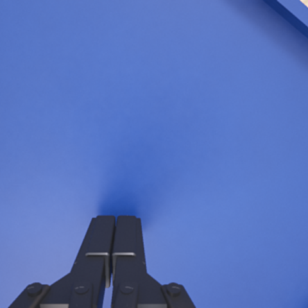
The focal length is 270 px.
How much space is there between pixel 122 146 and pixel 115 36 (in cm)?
4.8

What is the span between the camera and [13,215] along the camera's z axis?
0.439ft

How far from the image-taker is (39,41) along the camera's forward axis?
4.42 inches

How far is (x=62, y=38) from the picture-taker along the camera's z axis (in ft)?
0.37

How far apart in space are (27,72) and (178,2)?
71mm

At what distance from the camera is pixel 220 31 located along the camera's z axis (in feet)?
0.38

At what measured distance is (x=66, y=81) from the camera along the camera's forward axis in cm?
11.7

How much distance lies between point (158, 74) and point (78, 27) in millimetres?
39

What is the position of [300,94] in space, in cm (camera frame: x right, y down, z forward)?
(6.6, -2.7, 12.3)

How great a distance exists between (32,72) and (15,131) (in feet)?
0.09

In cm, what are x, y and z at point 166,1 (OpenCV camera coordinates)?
(0.5, -6.3, 11.1)

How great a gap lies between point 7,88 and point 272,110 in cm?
12.0

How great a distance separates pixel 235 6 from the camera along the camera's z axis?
11.2 cm

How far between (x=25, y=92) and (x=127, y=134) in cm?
5.0

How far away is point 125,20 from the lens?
0.366 ft

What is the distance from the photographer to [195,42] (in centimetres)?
11.5

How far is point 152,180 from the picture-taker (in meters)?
0.13

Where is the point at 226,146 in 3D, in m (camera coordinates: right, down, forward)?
(0.034, -0.003, 0.128)
